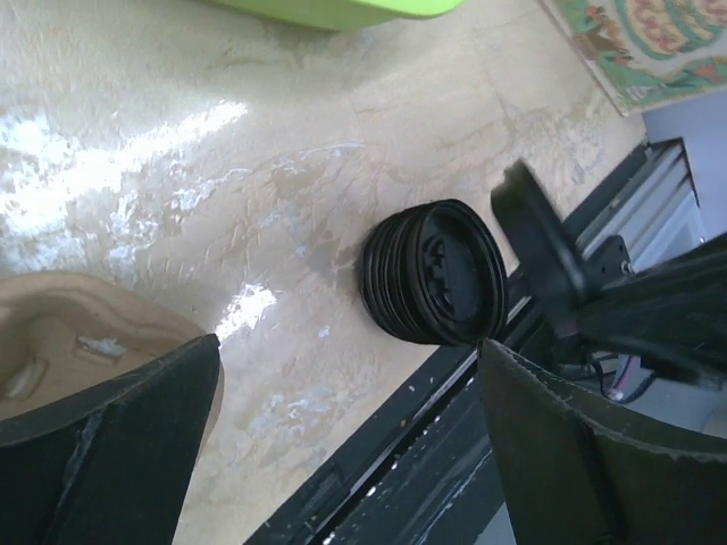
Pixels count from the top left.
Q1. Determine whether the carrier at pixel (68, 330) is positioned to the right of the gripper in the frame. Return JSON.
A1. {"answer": false}

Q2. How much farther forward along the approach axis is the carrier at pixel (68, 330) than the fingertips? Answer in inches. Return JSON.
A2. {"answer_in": 1.5}

